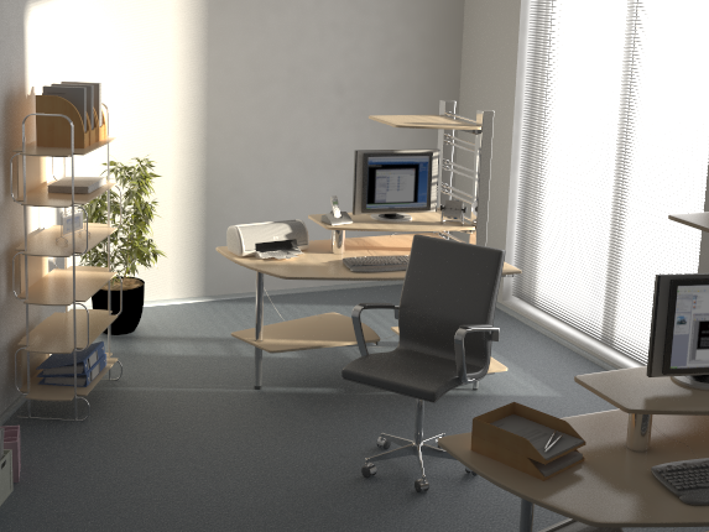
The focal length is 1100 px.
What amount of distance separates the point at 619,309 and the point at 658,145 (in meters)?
1.07

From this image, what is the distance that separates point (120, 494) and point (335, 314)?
6.67ft

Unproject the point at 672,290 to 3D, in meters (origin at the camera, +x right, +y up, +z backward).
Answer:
(1.11, -0.08, -3.81)

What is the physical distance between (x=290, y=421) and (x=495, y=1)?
3.47 m

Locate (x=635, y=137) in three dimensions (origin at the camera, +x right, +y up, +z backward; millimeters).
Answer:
(1653, 752, -6355)

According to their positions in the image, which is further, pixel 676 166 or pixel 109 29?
pixel 109 29

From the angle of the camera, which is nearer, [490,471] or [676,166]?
[490,471]

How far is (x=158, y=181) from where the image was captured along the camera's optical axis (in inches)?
294

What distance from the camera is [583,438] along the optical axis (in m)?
3.87

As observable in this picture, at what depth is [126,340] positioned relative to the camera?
273 inches

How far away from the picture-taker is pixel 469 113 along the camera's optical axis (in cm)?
806

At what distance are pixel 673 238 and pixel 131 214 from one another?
10.9 ft

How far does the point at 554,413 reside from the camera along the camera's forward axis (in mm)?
5990

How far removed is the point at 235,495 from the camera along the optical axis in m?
4.99

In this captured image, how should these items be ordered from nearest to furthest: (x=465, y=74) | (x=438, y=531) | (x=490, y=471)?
(x=490, y=471) < (x=438, y=531) < (x=465, y=74)

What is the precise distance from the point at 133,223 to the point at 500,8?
291 cm

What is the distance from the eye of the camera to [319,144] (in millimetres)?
7846

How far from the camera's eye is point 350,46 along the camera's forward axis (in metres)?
7.75

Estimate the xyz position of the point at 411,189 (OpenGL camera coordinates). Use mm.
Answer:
(333, 445, -6386)

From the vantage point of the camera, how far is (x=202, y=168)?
756cm

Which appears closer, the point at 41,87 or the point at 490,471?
the point at 490,471

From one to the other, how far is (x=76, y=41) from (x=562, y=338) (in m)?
3.67

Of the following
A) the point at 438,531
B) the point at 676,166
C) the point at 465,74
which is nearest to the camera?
the point at 438,531
